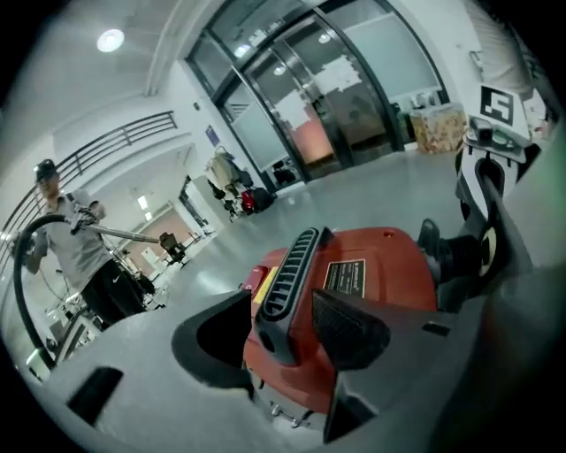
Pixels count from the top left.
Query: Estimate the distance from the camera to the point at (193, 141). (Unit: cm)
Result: 275 cm.
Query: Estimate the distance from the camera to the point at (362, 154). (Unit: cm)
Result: 176 cm.
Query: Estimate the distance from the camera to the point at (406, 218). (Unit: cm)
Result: 61 cm.
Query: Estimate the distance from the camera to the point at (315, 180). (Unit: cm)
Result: 240 cm.
